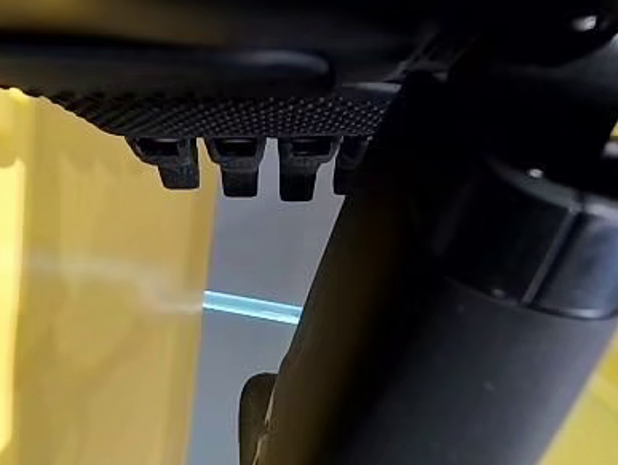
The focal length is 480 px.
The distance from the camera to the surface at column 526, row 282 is 6.6 centimetres.
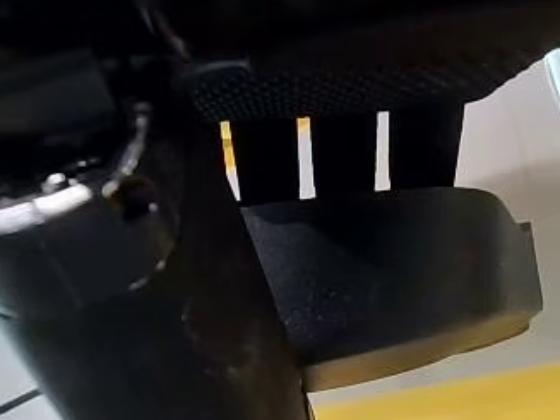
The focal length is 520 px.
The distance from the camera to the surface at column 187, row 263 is 5.8 centimetres.
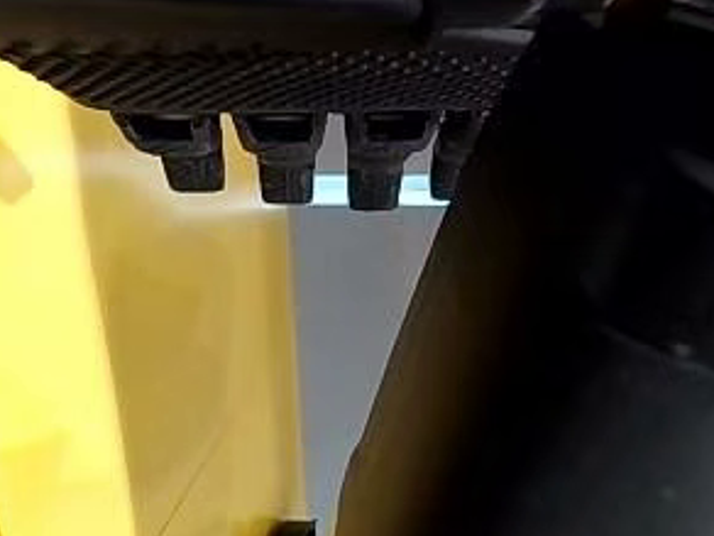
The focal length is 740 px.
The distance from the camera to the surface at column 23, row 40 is 7.0 centimetres.
